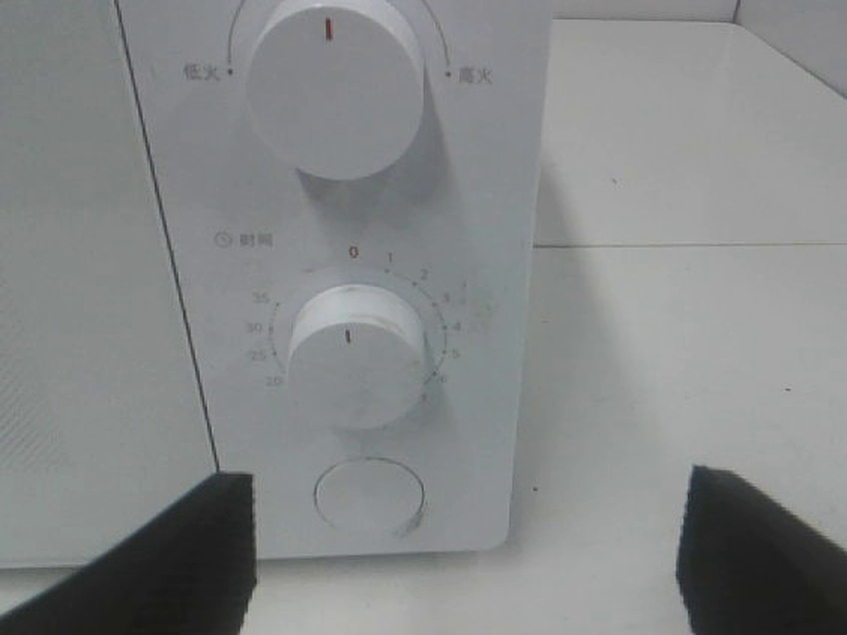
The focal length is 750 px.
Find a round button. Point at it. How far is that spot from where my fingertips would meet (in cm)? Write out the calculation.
Where the fingertips would meet: pixel (470, 524), depth ≈ 12.0 cm
Round button: pixel (367, 494), depth ≈ 24.9 cm
Ahead = object depth − fingertip depth = 24.9 − 12.0 = 12.9 cm
Right of the fingertips ≈ -3.4 cm
Down from the fingertips ≈ 2.3 cm
Total distance = √(ahead² + right² + down²) = √(12.9² + (-3.4)² + 2.3²) = 13.5 cm
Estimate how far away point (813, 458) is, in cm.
34.0
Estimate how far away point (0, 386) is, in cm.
21.7
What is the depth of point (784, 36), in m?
0.863
